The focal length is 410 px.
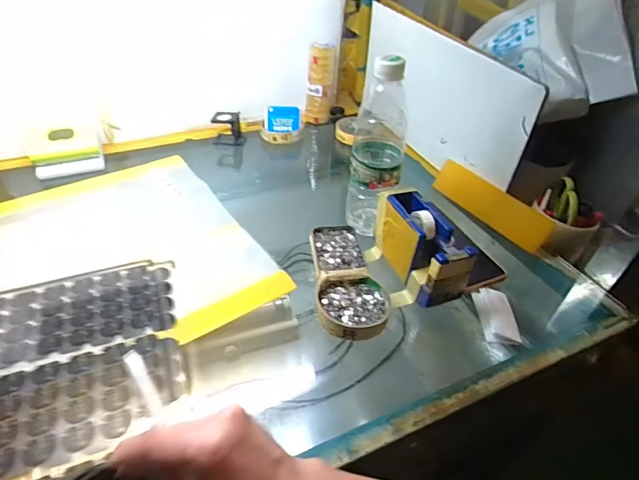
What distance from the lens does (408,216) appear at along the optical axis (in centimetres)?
47.2

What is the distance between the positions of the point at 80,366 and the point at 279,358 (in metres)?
0.288

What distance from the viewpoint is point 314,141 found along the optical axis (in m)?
0.893

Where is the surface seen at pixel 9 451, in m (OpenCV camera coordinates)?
(-0.254, 0.173, 0.329)

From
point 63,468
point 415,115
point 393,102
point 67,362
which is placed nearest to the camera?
point 63,468

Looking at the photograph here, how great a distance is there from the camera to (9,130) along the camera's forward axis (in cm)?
67.6

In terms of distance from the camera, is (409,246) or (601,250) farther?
(601,250)

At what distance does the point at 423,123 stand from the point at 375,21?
0.759 feet

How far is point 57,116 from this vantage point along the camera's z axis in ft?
2.304

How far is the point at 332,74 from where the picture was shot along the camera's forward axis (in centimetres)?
79.6

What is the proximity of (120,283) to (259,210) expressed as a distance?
1.490 ft

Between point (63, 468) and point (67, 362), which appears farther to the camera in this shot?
point (67, 362)

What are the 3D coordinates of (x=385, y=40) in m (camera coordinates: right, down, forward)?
(0.120, -0.367, 0.748)

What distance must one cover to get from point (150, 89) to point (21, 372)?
0.573 m

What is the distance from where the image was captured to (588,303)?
50.5 cm

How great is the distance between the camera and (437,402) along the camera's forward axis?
39.2 centimetres

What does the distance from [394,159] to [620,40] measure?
12.19 inches

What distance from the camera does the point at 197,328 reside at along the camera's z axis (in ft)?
1.399

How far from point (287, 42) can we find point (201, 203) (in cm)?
40.7

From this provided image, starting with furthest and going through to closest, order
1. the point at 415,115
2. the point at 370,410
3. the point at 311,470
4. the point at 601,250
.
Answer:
the point at 415,115
the point at 370,410
the point at 601,250
the point at 311,470

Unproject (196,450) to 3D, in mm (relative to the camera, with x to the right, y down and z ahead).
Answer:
(-74, 125, 243)

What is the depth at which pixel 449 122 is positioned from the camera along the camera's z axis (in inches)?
26.35

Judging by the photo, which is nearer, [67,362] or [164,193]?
[67,362]
